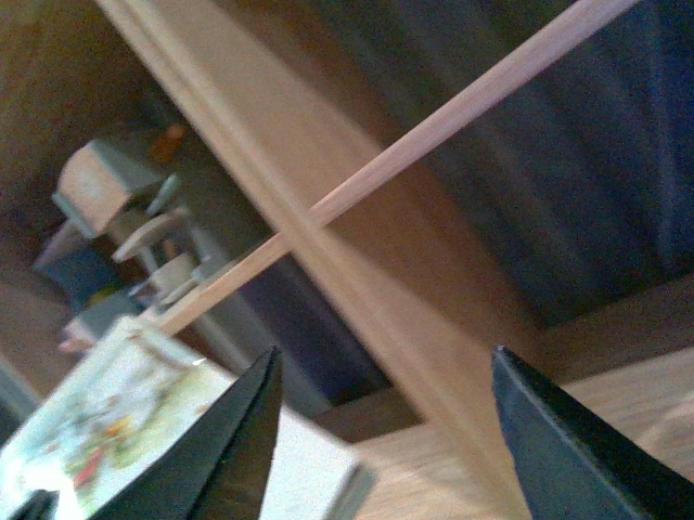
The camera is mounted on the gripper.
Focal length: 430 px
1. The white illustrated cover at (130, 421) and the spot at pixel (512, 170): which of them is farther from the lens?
spot at pixel (512, 170)
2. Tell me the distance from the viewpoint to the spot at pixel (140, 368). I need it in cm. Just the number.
44.1
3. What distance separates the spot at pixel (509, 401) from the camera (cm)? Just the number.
9.0
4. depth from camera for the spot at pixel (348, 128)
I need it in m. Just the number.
0.511
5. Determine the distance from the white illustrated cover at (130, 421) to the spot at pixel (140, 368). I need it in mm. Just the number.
52
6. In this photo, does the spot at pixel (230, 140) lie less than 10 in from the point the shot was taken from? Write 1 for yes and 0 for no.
0
